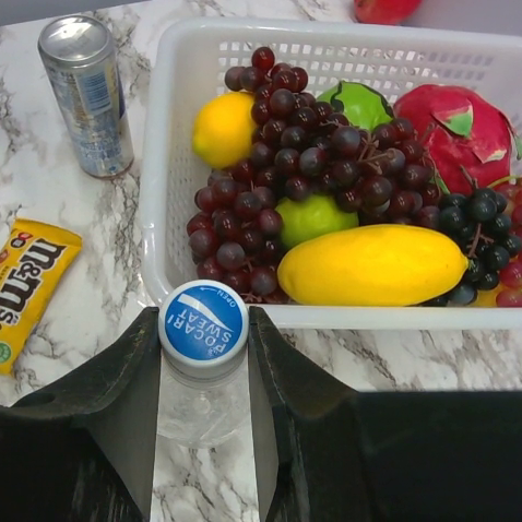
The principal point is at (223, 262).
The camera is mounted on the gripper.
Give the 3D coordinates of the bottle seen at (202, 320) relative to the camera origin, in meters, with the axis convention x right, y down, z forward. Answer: (-0.006, 0.018, 0.129)
